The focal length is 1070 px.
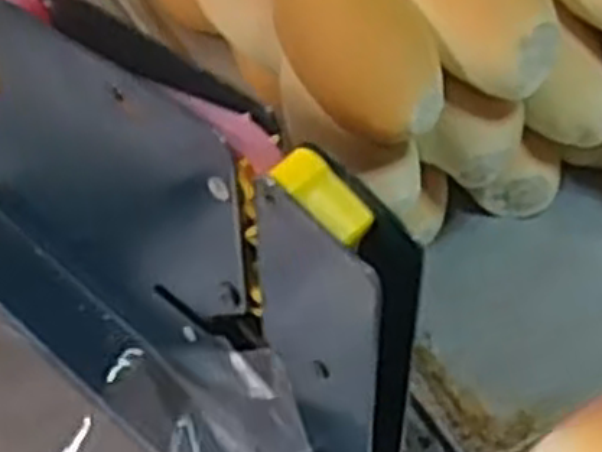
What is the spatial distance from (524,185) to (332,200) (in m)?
0.196

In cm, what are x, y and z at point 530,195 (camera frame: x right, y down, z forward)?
(9.6, -1.3, 44.2)

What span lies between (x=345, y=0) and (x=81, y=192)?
11.5 cm

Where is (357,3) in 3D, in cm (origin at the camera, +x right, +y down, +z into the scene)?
(2.0, -7.9, 38.6)

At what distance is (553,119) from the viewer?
1.362 ft

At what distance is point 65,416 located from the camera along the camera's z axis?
393mm

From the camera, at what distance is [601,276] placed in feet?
1.420

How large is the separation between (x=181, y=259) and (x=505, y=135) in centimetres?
13.8

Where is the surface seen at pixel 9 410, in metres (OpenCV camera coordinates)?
(-0.107, 0.068, 0.399)

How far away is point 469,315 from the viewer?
42.2cm

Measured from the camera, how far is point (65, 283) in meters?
0.422

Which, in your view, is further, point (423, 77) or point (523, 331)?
point (523, 331)

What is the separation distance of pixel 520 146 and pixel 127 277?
6.50 inches

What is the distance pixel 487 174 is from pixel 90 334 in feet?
0.536

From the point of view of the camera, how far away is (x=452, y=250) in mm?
446

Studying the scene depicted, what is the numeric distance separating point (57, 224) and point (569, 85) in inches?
7.93

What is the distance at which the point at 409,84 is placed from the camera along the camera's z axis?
37.4 centimetres

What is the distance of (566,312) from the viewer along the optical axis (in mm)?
423

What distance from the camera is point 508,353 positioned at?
0.409m

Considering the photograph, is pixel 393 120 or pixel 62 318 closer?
pixel 393 120

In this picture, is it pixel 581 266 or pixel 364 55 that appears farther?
pixel 581 266
